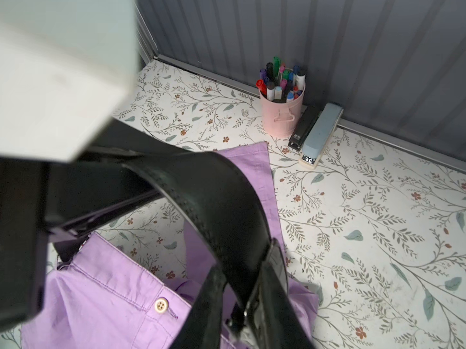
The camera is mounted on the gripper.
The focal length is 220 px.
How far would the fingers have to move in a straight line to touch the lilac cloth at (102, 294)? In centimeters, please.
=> 24.5 cm
